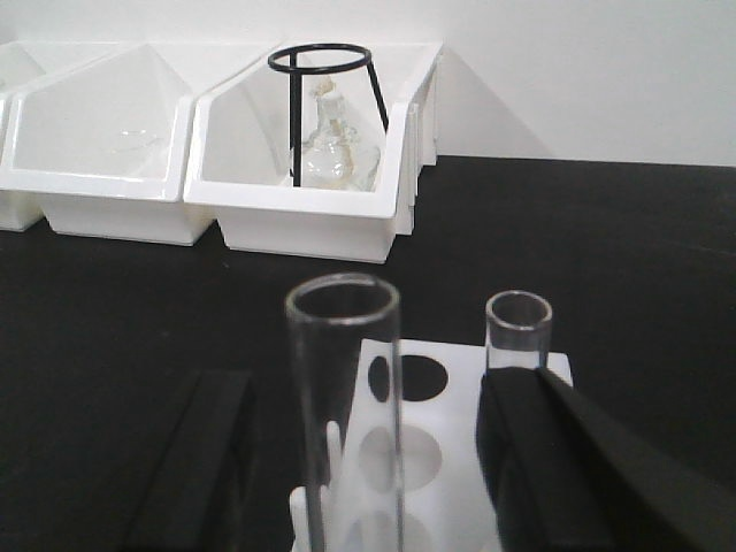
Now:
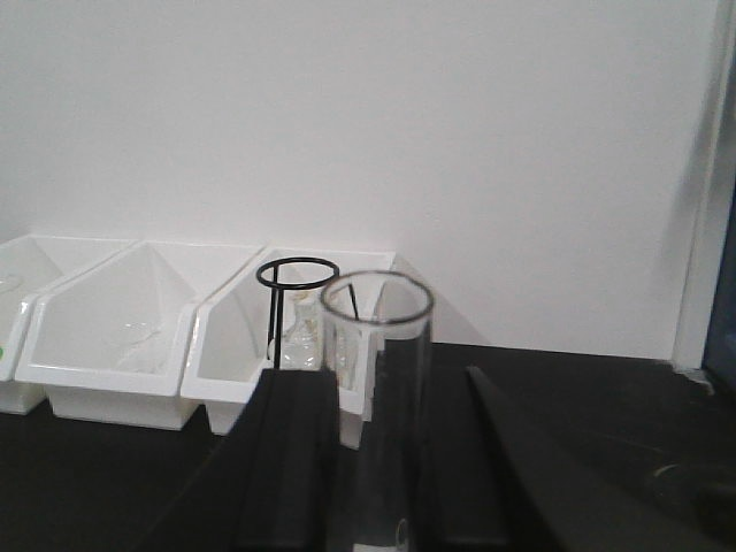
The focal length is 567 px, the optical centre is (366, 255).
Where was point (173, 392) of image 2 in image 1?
[175, 197]
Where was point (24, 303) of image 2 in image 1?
[1, 100]
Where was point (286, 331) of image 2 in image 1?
[309, 136]
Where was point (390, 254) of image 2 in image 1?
[435, 45]
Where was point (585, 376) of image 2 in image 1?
[673, 188]
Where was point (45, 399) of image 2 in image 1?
[42, 216]
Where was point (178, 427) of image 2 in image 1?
[189, 242]
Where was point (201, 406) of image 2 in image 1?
[214, 221]
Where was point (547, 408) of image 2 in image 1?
[626, 222]
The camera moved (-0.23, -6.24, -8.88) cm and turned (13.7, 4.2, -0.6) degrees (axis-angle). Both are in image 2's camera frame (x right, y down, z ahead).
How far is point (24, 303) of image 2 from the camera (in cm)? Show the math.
Match in image 1: (1, 100)
Lens distortion: small
Without the rotation = (1, 100) rotated by (-13.7, -4.2, 0.6) degrees = (-45, 231)
Parallax in y = 231 − 303 = -72 px
Pixels from centre = 231 − 255 = -24 px
Depth = (focal length × move down − pixels from centre × move ahead) ÷ parallax = (567 × (-6.24) − (-24) × (-8.88)) ÷ (-72) = (-3538.08 − 213.12) ÷ (-72) = -3751.2 ÷ (-72) = 52.1 cm
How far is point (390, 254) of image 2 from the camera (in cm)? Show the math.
Match in image 1: (435, 45)
Lens distortion: small
Without the rotation = (435, 45) rotated by (-13.7, -4.2, 0.6) degrees = (392, 190)
Parallax in y = 190 − 254 = -64 px
Pixels from centre = 190 − 255 = -65 px
Depth = (focal length × move down − pixels from centre × move ahead) ÷ parallax = (567 × (-6.24) − (-65) × (-8.88)) ÷ (-64) = (-3538.08 − 577.2) ÷ (-64) = -4115.28 ÷ (-64) = 64.3 cm
